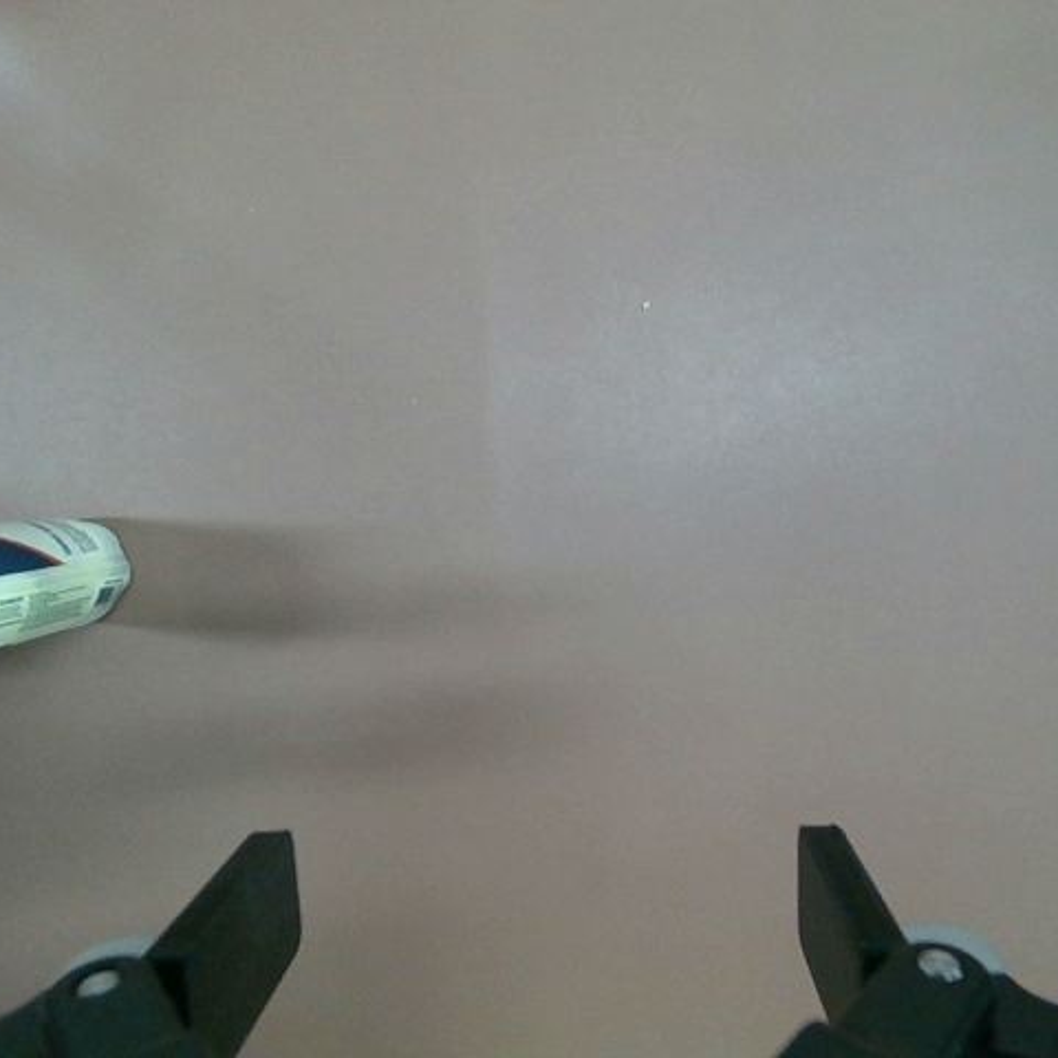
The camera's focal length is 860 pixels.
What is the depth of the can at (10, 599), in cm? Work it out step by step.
Actual span ≈ 7.2 cm
Endpoints: (4, 523), (15, 643)
Apparent span = sqrt((15 - 4)^2 + (643 - 523)^2) = 121 px
Distance from the camera = focal length * actual span / apparent span = 860 * 7.2 / 121 = 51.2 cm
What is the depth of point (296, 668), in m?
0.601
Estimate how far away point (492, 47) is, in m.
0.575
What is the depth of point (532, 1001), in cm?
61.9
